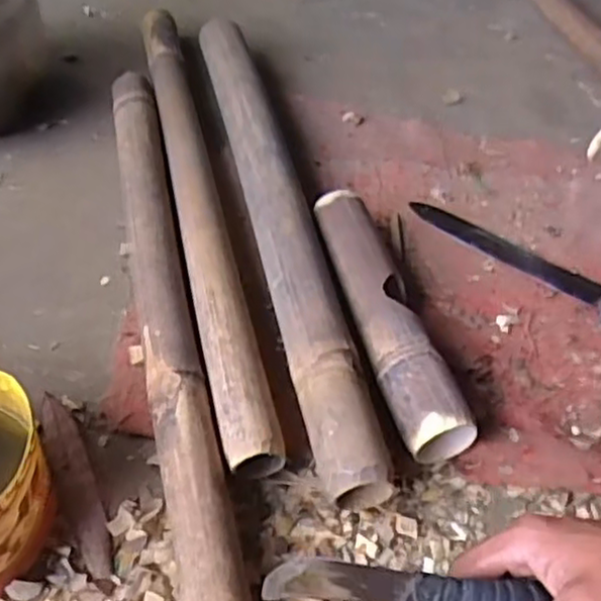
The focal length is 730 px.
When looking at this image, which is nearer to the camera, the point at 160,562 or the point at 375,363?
the point at 160,562

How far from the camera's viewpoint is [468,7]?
3.468 ft

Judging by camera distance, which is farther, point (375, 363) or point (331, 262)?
point (331, 262)

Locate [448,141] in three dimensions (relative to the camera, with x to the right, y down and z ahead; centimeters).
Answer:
(17.0, -18.2, 83.5)

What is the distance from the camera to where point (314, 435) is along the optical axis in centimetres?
54.5

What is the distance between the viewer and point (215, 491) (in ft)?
1.675

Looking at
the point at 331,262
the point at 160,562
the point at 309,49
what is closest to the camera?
the point at 160,562

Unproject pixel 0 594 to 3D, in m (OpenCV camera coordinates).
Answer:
(-0.200, 0.196, 0.487)

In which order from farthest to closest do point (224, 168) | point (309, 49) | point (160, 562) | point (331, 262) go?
point (309, 49) > point (224, 168) > point (331, 262) > point (160, 562)

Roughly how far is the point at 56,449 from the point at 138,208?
230 millimetres

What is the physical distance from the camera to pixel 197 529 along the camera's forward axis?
1.599 feet

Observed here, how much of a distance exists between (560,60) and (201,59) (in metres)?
0.469

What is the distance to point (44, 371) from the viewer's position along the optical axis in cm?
62.0

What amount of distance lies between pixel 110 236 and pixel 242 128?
176 millimetres

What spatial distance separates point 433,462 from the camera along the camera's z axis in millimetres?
571

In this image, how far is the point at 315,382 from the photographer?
556 millimetres

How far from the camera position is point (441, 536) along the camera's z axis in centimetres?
55.2

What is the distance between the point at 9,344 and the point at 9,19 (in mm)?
348

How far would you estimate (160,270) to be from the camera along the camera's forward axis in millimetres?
626

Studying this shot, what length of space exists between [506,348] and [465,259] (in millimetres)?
109

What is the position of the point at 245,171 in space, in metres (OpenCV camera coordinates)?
(-0.055, -0.131, 0.734)

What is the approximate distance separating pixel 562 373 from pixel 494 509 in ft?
0.466
